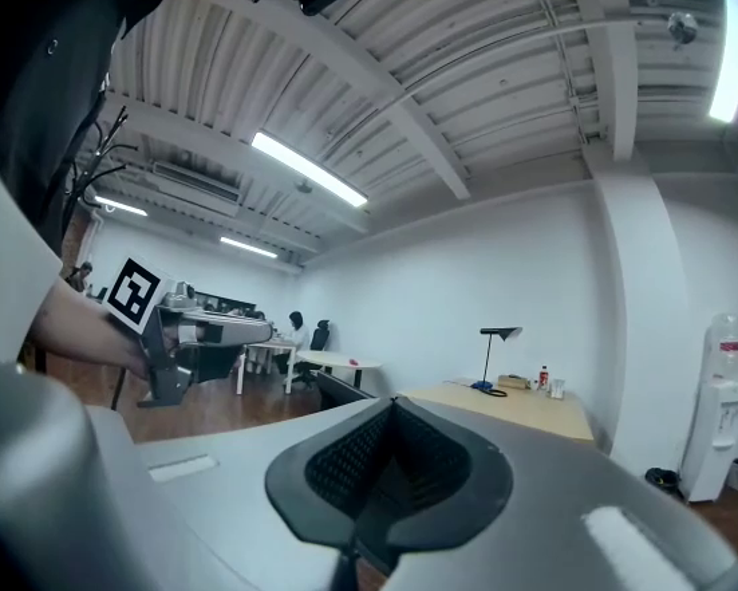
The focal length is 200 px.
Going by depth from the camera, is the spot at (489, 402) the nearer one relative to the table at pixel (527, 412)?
No.
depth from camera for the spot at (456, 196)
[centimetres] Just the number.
206.6
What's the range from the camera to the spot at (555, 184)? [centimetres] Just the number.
131.7
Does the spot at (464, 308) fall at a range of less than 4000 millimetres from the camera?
Yes.
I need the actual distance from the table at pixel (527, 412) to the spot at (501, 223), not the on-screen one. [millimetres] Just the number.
1813
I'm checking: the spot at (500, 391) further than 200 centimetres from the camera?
No.
